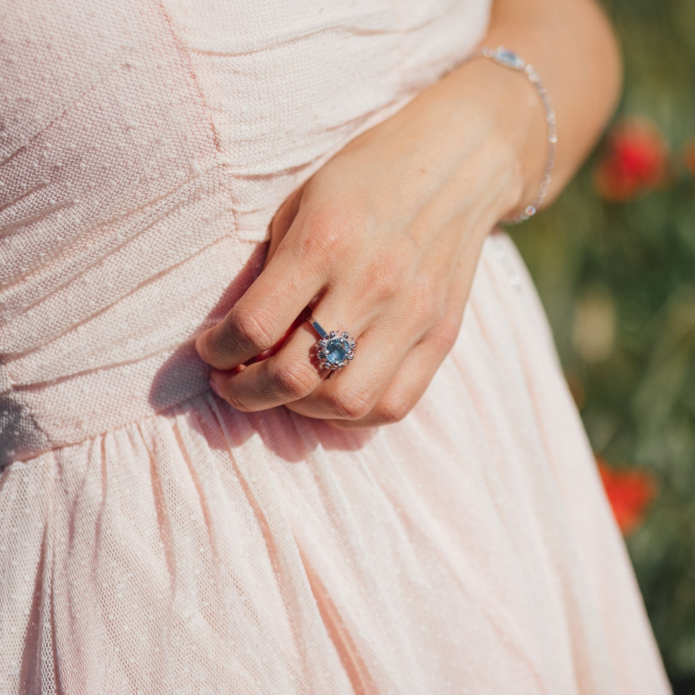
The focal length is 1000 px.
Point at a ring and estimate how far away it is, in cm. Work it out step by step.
Location: (333, 347)
Endpoints: (309, 316), (346, 363)
Size in pixels = √((346 - 309)² + (363 - 316)²) = 60 px
Real size ≈ 1.9 cm
Distance from the camera = focal length · real size / size in pixels = 1000 · 1.9 / 60 = 31.7 cm
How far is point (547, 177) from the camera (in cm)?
42.4
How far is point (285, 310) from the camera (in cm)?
31.2
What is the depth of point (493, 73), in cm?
38.7
